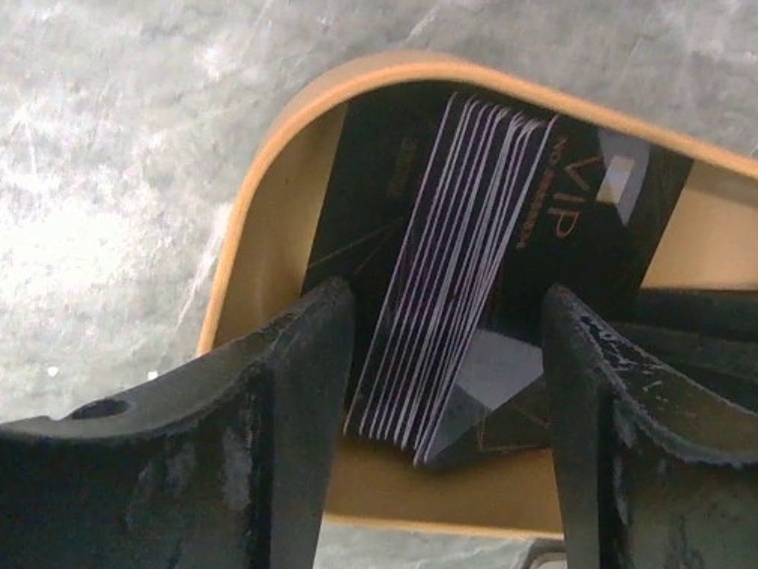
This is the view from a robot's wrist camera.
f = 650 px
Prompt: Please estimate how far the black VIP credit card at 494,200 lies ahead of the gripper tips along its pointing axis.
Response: 1.0 centimetres

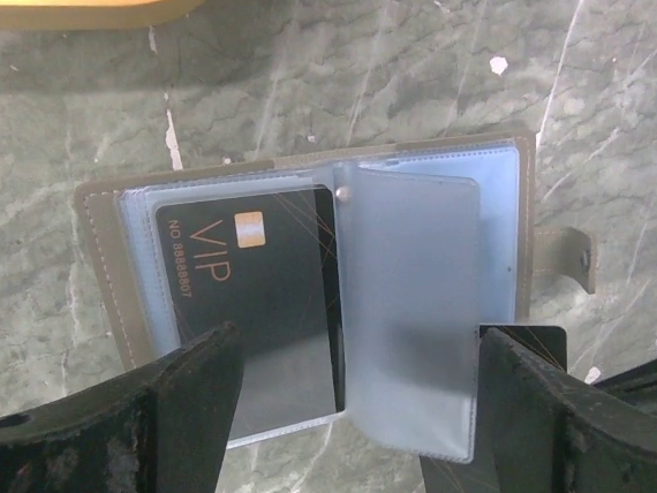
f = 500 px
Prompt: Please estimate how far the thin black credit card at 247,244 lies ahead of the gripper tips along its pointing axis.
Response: 2.6 centimetres

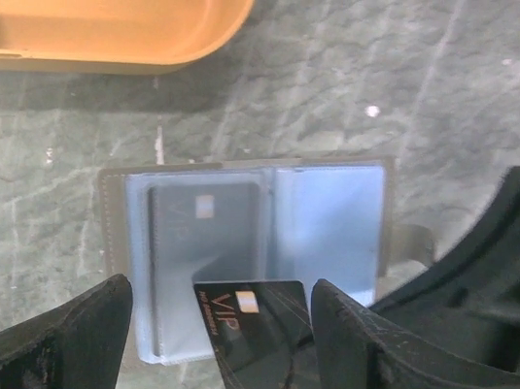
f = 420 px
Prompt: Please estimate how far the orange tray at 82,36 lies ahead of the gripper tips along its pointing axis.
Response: 9.1 centimetres

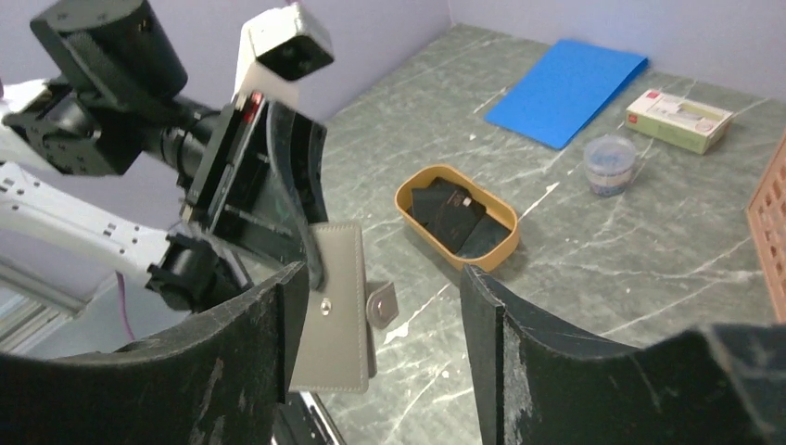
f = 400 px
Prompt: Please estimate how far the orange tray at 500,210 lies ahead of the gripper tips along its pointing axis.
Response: 28.1 centimetres

